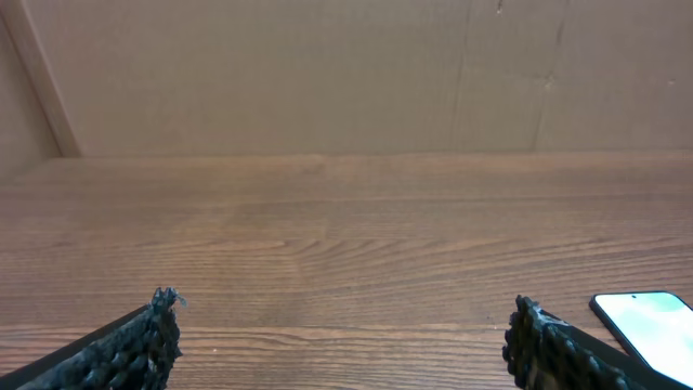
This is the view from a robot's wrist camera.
Next, the distance between the brown cardboard wall @ [347, 75] and the point at [242, 65]. I need it in mm. Number only.
Answer: 168
What's the camera's distance to the point at [242, 65] in mm? Number only.
Answer: 559
From this vantage point, how far off is the brown cardboard wall @ [347, 75] in mm? Number only.
Answer: 564
What margin of depth does the point at [75, 86] have over the point at [91, 358] in mm? Number only.
Answer: 513
What's the camera's distance to the point at [369, 324] in mm? Number only.
Answer: 302
What's the depth to the point at [643, 103] in mm? Number only.
Answer: 579
